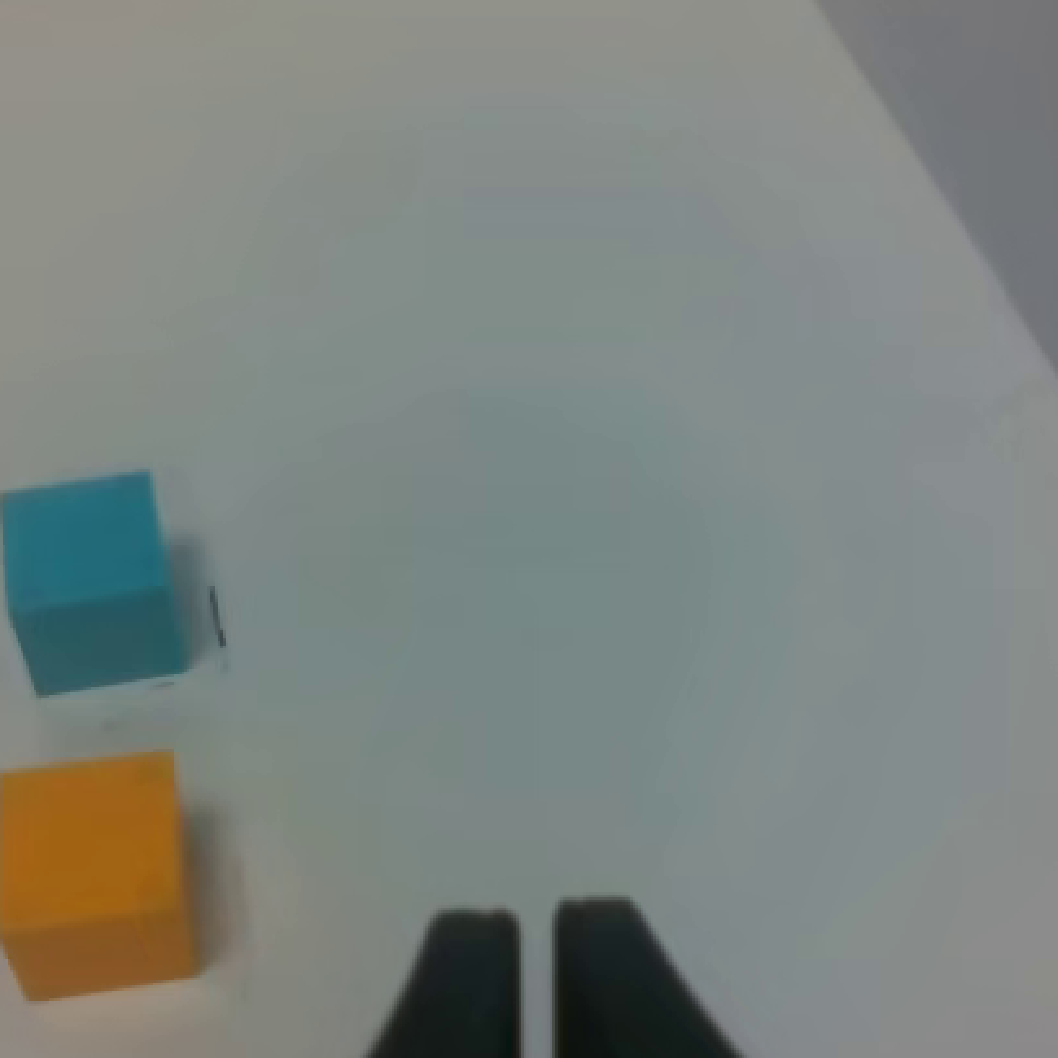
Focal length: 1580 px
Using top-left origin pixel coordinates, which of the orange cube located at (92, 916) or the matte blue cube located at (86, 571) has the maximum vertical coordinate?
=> The orange cube
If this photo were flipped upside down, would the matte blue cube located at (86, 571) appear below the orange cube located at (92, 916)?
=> Yes
